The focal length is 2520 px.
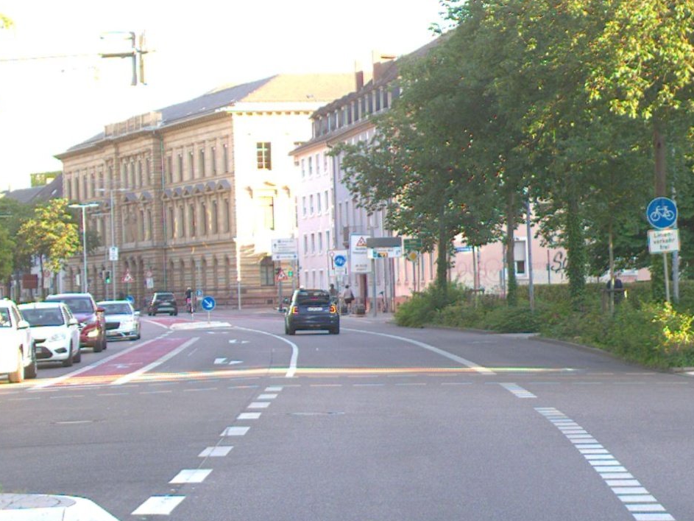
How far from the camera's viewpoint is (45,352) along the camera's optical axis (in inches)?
1967

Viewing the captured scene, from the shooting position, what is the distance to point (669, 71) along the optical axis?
43.4 meters

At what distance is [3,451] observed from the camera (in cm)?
2548

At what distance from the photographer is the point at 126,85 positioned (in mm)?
41919

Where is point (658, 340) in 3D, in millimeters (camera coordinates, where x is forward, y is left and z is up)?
(46905, -5821, -1481)

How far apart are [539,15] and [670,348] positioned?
708 centimetres

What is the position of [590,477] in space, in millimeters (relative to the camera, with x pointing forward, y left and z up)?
(20211, -1959, -1730)

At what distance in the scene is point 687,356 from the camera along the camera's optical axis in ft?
146

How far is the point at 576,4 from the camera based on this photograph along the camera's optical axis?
4331 centimetres

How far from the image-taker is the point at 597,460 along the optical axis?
21747 millimetres

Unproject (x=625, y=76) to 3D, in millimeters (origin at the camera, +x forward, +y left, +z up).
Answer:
(43226, -4783, 3137)

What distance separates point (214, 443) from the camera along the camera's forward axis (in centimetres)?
2499

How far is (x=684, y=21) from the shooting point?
1622 inches
